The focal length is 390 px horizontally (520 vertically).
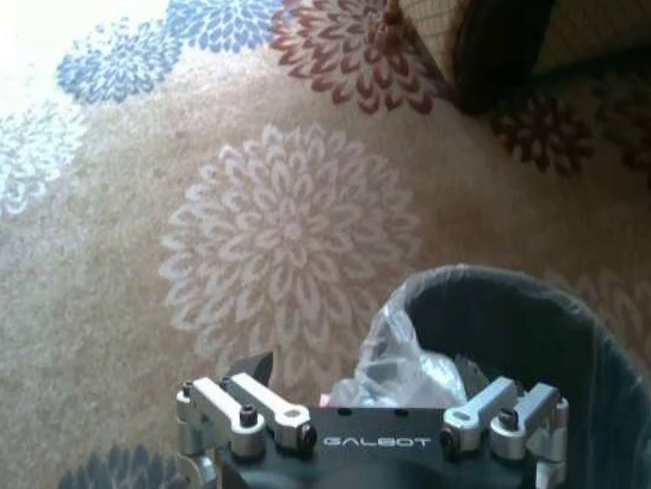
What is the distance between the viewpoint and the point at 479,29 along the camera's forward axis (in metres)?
0.77

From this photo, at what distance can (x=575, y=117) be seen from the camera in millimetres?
878

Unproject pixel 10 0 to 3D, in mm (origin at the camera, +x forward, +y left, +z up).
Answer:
(1124, 888, 516)

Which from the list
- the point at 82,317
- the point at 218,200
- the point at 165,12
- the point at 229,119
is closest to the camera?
the point at 82,317

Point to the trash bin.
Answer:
(553,303)

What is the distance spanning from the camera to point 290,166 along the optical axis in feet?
2.69

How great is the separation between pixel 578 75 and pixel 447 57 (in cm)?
39.2

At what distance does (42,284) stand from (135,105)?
0.37m

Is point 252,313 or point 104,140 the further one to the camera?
point 104,140

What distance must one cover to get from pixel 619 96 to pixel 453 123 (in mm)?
440

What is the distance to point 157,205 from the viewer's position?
767 millimetres

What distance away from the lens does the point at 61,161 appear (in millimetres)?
826

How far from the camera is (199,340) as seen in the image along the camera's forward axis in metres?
0.63

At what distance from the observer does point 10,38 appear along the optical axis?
3.406ft

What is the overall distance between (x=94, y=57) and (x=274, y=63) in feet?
1.49

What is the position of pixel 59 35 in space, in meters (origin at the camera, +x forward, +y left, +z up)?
(1.049, 0.705, 0.416)

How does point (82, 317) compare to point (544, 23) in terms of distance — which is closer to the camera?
point (82, 317)

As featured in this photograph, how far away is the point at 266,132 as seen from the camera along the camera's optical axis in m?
0.87
